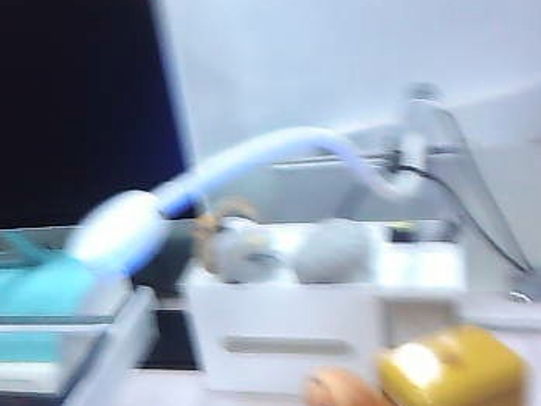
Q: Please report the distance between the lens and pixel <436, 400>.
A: 43.8 cm
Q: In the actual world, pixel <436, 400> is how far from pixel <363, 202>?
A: 31.7 cm
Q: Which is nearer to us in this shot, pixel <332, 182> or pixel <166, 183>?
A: pixel <166, 183>
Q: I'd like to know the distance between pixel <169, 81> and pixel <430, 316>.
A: 28.4 cm
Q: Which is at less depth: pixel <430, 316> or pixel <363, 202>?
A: pixel <430, 316>
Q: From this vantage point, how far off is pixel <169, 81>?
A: 56.7 cm
